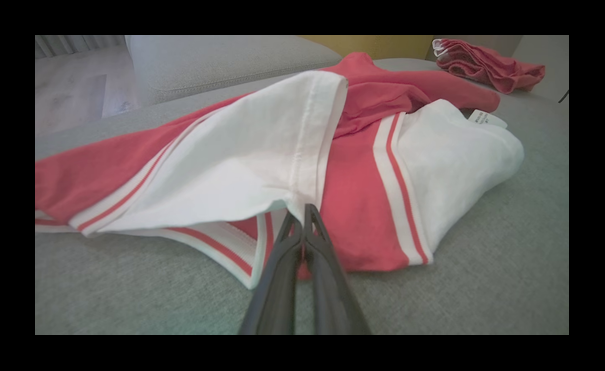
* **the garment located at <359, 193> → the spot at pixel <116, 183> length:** 14.4 centimetres.
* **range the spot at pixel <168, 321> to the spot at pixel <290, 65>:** 56.3 centimetres.
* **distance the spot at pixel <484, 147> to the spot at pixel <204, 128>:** 18.3 centimetres.
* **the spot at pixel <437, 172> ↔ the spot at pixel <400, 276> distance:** 6.8 centimetres.
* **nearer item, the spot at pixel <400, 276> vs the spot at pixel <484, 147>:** The spot at pixel <400, 276>.
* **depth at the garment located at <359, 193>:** 11.9 centimetres.
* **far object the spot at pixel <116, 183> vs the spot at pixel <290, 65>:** The spot at pixel <290, 65>.
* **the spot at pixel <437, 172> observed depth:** 12.4 centimetres.
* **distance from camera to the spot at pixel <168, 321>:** 8.5 centimetres.
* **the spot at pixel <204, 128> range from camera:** 12.2 centimetres.
